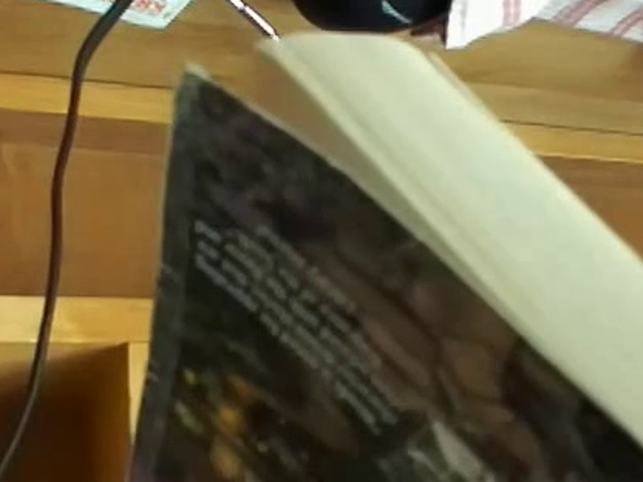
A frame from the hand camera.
pixel (112, 312) distance to camera ... 0.44 meters
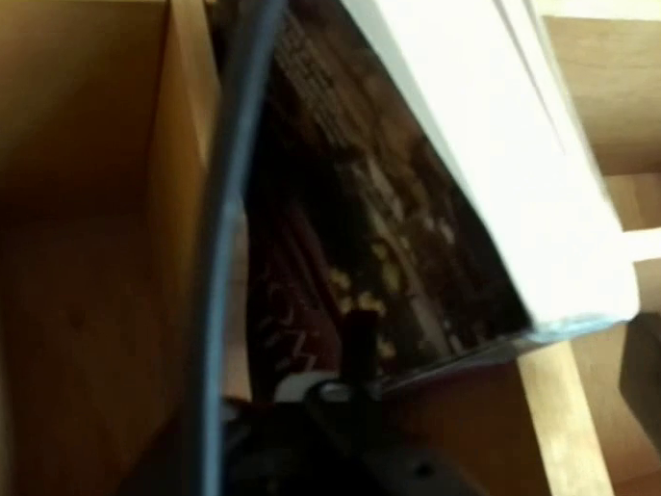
pixel (542, 405) distance to camera ... 0.17 meters
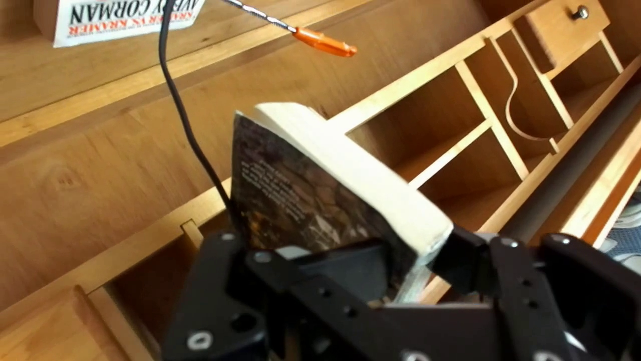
pixel (399, 210) distance to camera ... 0.14 meters
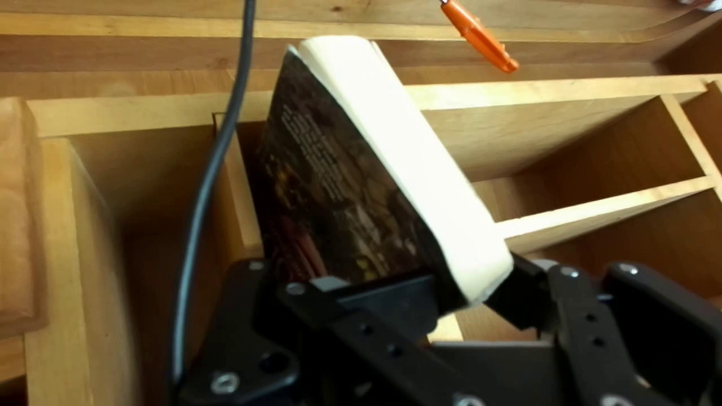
pixel (207, 285) distance to camera ... 0.28 meters
